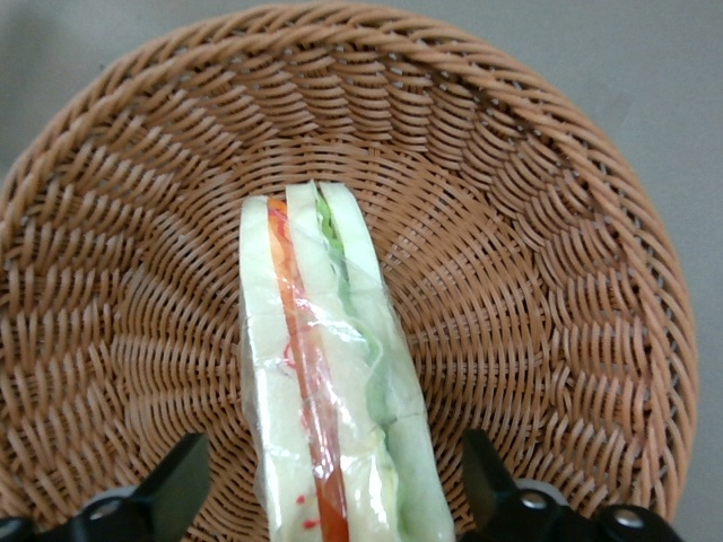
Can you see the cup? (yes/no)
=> no
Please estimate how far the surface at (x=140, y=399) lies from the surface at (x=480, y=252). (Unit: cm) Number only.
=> 18.8
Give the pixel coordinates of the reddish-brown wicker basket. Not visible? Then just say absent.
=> (x=531, y=216)
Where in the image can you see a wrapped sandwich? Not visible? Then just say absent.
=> (x=333, y=390)
